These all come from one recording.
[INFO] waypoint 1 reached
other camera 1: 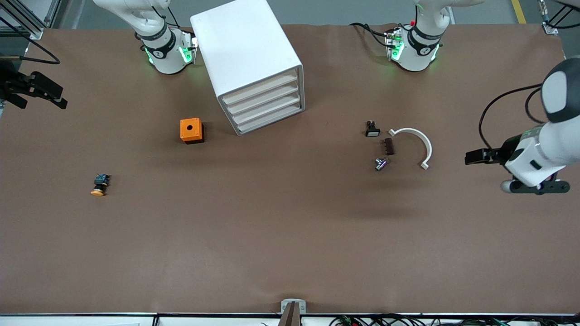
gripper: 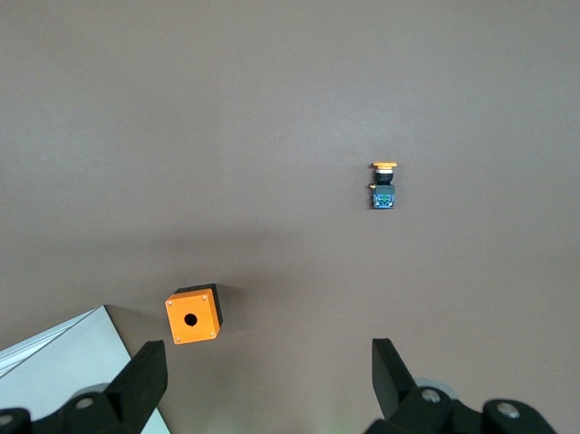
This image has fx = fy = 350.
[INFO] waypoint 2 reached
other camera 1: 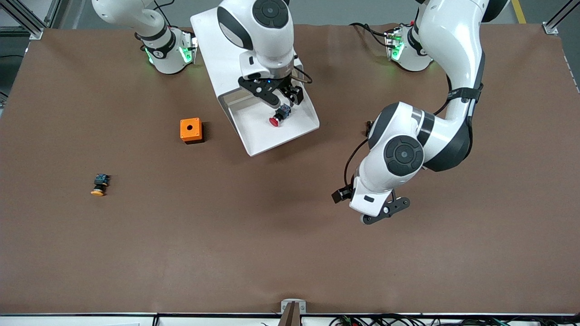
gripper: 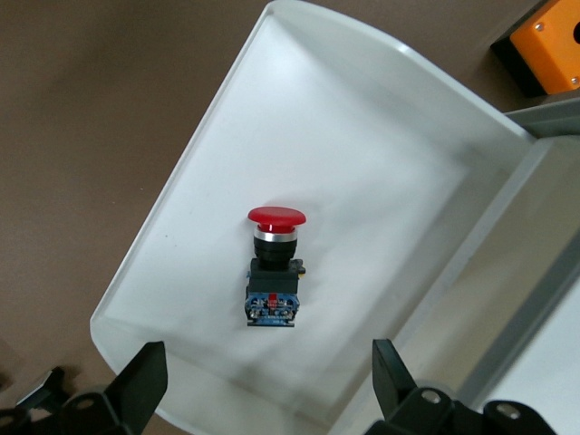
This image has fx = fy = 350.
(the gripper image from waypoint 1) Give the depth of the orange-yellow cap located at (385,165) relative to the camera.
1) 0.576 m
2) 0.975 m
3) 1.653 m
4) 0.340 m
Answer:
1) 0.576 m
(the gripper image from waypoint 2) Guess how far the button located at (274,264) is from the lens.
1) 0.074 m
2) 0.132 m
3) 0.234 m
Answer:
3) 0.234 m
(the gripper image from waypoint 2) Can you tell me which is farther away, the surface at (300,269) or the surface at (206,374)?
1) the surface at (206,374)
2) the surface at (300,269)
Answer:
1) the surface at (206,374)
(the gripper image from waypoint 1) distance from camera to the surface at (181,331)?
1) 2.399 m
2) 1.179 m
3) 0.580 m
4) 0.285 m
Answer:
3) 0.580 m
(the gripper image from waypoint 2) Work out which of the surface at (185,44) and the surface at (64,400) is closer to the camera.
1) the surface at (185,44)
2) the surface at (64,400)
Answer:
1) the surface at (185,44)
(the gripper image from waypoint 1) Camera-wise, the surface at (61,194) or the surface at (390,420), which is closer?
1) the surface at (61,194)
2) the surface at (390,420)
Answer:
2) the surface at (390,420)
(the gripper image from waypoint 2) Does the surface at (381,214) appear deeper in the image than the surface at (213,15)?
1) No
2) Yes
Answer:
1) No
